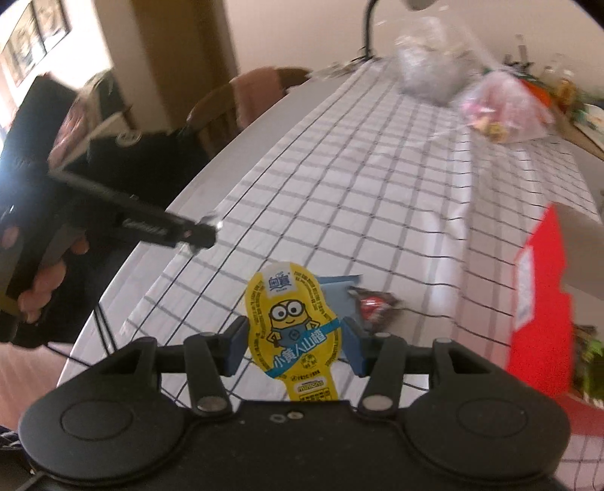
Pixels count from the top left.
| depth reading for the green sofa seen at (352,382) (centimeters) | green sofa not found |
| camera range to the yellow minion pouch seen at (292,328) (centimeters) | 13.9 |
| distance camera to pixel (123,54) (centimeters) | 125.6 |
